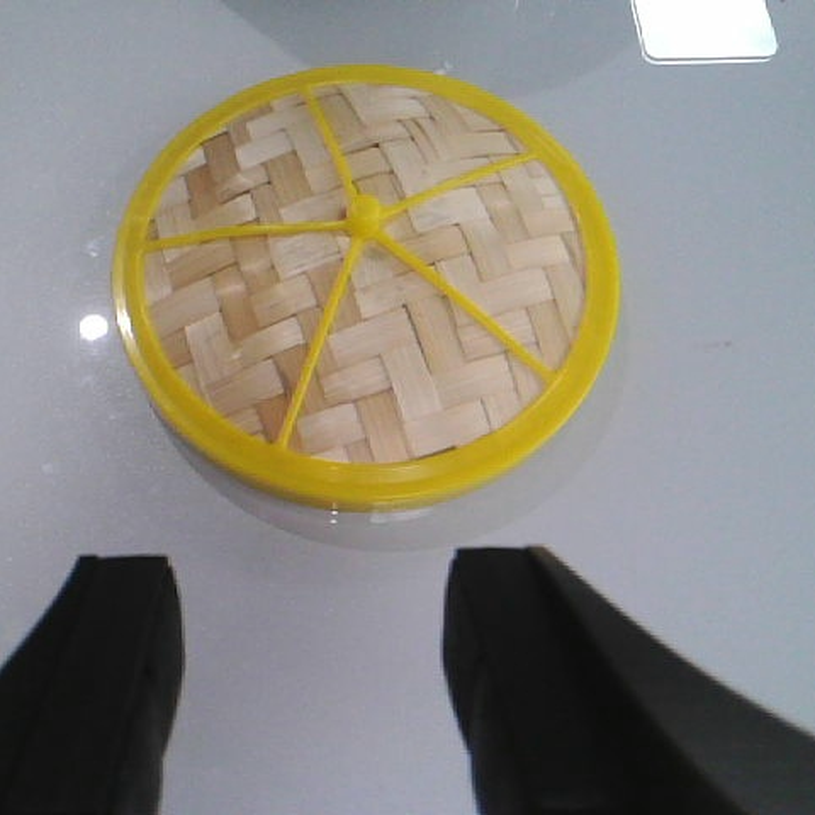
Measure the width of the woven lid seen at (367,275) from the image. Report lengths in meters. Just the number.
0.217
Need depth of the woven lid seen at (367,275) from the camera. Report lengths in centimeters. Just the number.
34.2
